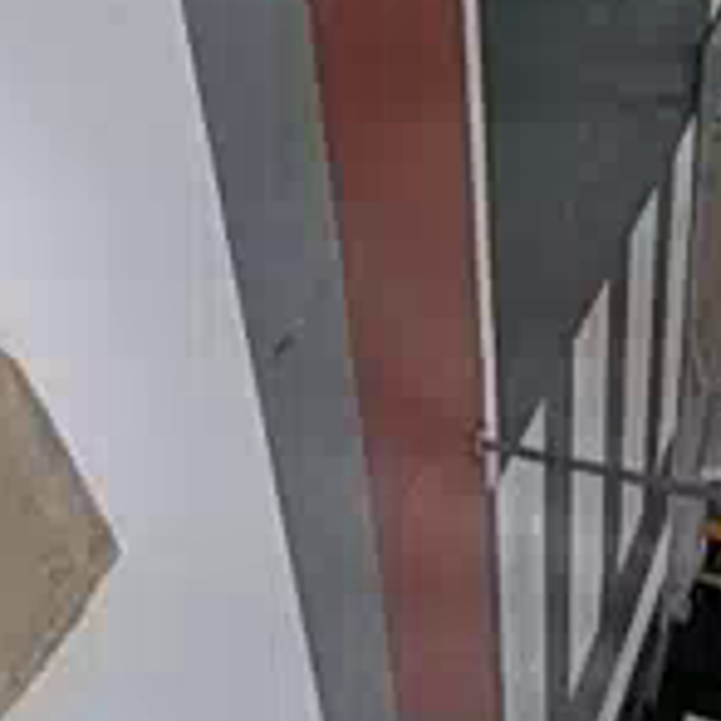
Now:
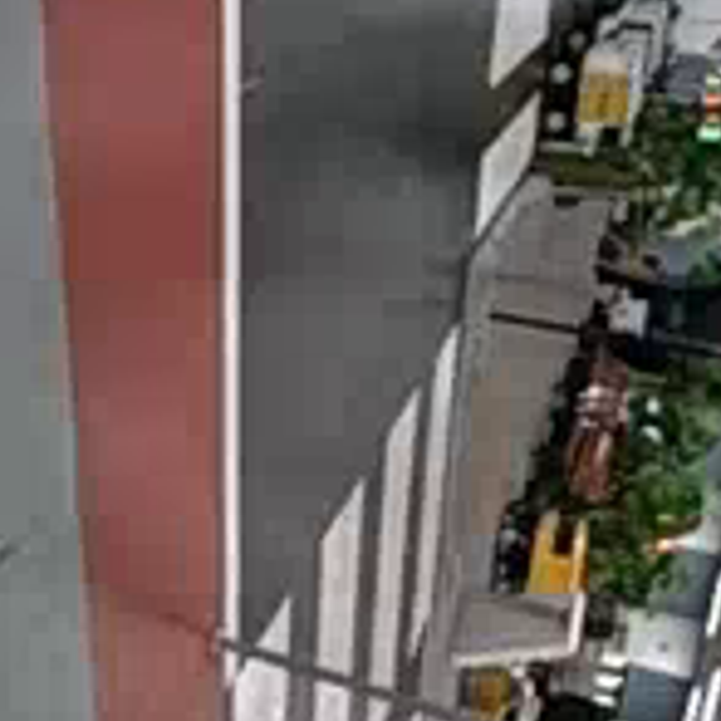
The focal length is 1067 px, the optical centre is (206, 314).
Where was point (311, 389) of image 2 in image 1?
[554, 185]
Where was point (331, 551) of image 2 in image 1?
[581, 353]
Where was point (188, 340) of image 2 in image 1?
[436, 130]
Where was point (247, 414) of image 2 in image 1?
[495, 210]
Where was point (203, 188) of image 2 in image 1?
out of view
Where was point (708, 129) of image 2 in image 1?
out of view
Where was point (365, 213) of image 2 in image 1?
out of view
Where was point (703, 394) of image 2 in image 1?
out of view
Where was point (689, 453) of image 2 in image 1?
out of view
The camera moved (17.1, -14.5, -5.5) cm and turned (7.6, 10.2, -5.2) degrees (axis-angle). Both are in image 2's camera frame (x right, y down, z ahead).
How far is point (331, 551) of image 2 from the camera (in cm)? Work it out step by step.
Match in image 1: (581, 353)
Lens distortion: small
Corrected for the turn = (581, 353) rotated by (-7.6, -10.2, 5.2) degrees = (371, 516)
Shift in x = 371 − 331 = 40 px
Pixels from centre = 371 − 206 = 165 px
Depth = (focal length × move right − pixels from centre × move ahead) / shift = (1067 × 17.1 − 165 × (-5.5)) / 40 = (18245.7 − (-907.5)) / 40 = 19153.2 / 40 = 478.8 cm
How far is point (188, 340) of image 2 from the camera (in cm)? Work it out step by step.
Match in image 1: (436, 130)
Lens distortion: small
Corrected for the turn = (436, 130) rotated by (-7.6, -10.2, 5.2) degrees = (250, 288)
Shift in x = 250 − 188 = 62 px
Pixels from centre = 250 − 206 = 44 px
Depth = (focal length × move right − pixels from centre × move ahead) / shift = (1067 × 17.1 − 44 × (-5.5)) / 62 = (18245.7 − (-242)) / 62 = 18487.7 / 62 = 298.2 cm
